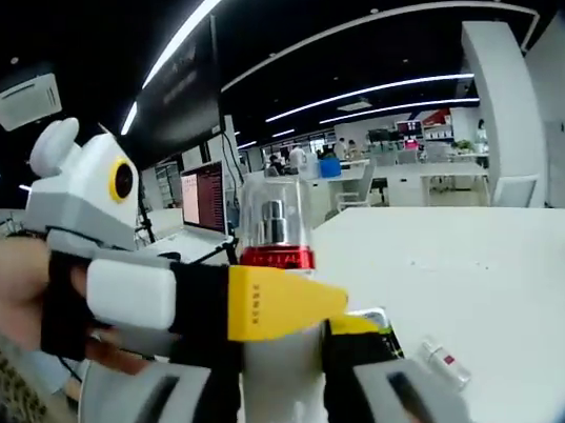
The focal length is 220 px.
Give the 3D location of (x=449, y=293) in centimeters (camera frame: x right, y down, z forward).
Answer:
(37.3, 18.0, 36.4)

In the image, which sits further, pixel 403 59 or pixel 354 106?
pixel 354 106

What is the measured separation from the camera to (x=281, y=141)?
526.2 centimetres

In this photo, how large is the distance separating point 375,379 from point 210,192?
700mm

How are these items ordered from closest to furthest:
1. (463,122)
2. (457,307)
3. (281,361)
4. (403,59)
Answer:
(281,361)
(457,307)
(403,59)
(463,122)

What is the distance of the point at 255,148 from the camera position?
5.299m

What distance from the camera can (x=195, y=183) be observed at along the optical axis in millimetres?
763

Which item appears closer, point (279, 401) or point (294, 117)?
point (279, 401)

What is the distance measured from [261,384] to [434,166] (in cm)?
313.1

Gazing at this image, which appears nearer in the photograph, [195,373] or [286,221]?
[195,373]

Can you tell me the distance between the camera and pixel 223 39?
2.106 m

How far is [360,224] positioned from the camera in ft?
3.071

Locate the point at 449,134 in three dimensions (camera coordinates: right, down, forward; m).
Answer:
(4.162, -1.955, 4.102)

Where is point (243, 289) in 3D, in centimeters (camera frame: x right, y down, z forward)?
(-1.3, 2.5, 6.7)

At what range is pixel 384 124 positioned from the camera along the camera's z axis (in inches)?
190.18

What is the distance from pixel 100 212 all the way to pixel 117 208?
0.017 metres

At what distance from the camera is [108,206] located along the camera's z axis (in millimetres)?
99

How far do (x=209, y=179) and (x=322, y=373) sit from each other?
0.677m

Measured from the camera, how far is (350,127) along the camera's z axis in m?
5.100

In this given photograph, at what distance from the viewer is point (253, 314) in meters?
0.066

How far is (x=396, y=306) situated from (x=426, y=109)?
20.119 feet

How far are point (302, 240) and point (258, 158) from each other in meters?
5.378

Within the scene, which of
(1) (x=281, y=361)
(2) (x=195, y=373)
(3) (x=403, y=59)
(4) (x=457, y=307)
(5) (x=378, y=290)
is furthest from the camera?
(3) (x=403, y=59)
